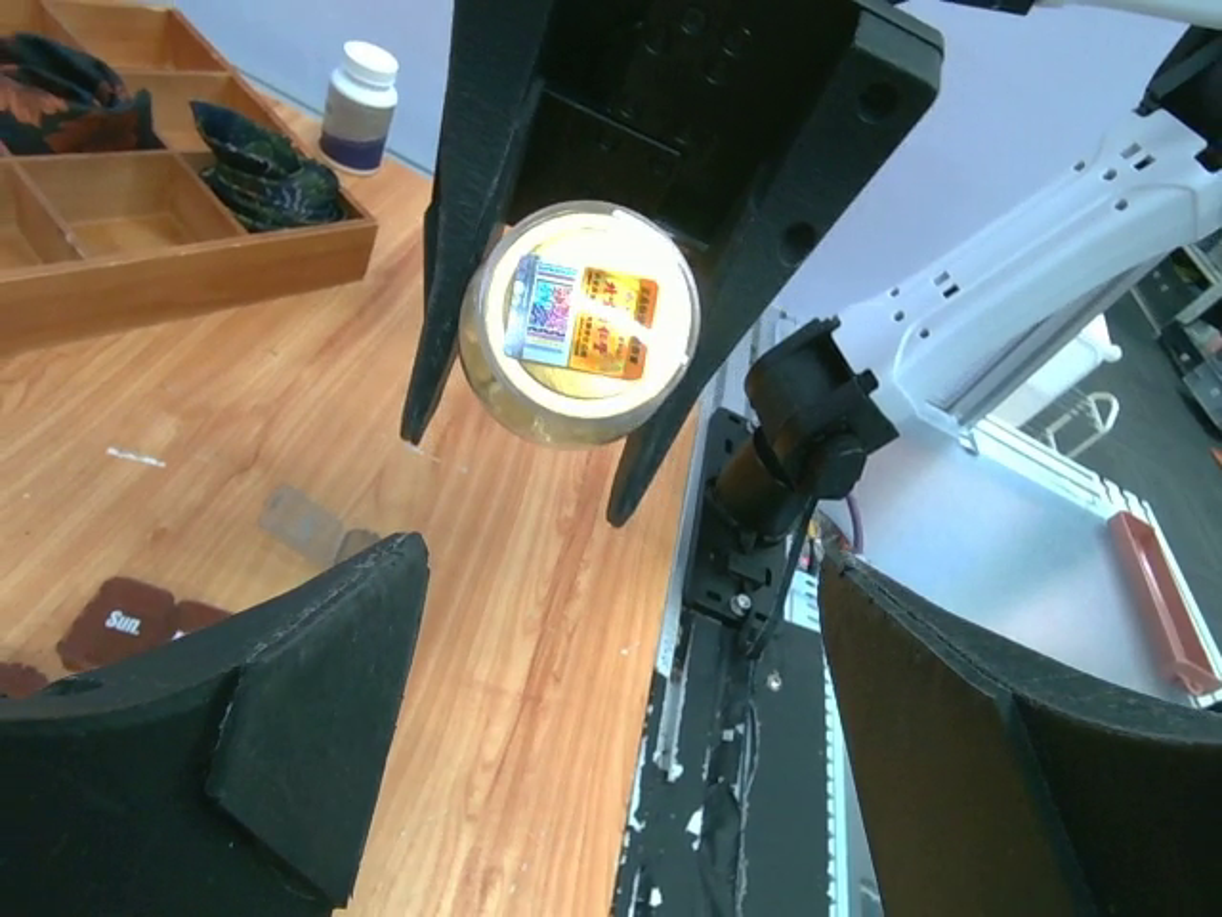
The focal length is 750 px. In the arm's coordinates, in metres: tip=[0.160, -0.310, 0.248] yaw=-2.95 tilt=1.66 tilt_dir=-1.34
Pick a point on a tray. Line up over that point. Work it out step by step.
Tray: pixel (138, 262)
Spot straight below the gripper: (391, 883)
Offset right in the picture ≈ -0.208 m
Offset up in the picture ≈ 0.251 m
Picture right, in the arm's axes = (cos(yaw), sin(yaw)) = (cos(-2.95), sin(-2.95)) = (-0.982, -0.190)
Picture up, in the arm's axes = (-sin(yaw), cos(yaw)) = (0.190, -0.982)
Move = offset right * picture right + offset up * picture up = -0.208 * (-0.982, -0.190) + 0.251 * (0.190, -0.982) = (0.252, -0.207) m
Target = tip + move = (0.160, -0.310) + (0.252, -0.207) = (0.412, -0.517) m
Distance to move = sqrt(0.252^2 + (-0.207)^2) = 0.326 m
Already lined up (within 0.02 m)? 0.326 >= 0.02, so no
